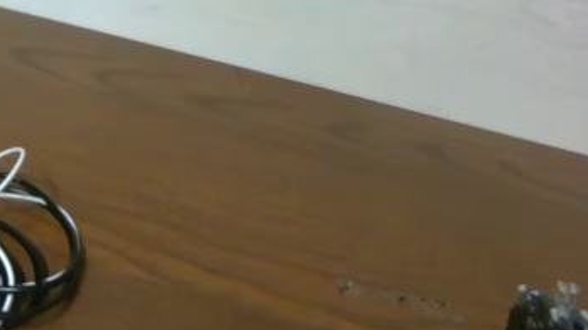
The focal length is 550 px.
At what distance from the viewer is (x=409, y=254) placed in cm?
40.6

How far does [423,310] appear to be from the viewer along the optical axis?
0.361 meters

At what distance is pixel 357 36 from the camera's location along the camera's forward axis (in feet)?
1.908

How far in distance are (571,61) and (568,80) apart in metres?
0.019

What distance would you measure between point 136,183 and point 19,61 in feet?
0.724

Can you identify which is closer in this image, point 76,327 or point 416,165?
point 76,327

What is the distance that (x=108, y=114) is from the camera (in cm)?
46.2

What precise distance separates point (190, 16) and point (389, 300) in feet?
1.243

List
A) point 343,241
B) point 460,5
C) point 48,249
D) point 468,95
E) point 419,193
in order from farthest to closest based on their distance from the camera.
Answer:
point 468,95
point 460,5
point 419,193
point 343,241
point 48,249

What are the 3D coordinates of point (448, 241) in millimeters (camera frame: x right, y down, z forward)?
(114, 57, 433)

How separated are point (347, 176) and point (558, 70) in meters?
0.267

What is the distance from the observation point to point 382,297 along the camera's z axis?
1.185 feet

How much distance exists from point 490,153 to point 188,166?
31.7 centimetres

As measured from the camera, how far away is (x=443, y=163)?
1.752ft

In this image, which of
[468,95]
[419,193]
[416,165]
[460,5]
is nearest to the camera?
[419,193]

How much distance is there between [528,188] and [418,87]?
0.492 ft

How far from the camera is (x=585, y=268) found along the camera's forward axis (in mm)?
446

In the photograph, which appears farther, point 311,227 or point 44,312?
point 311,227

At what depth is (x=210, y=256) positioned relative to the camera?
350mm

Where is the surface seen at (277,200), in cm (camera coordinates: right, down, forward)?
(-1.4, 2.7, 41.8)

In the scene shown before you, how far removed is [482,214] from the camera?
475 millimetres

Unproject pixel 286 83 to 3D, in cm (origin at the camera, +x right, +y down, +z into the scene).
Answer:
(-1.0, -8.9, 60.2)

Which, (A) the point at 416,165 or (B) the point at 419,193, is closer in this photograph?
(B) the point at 419,193
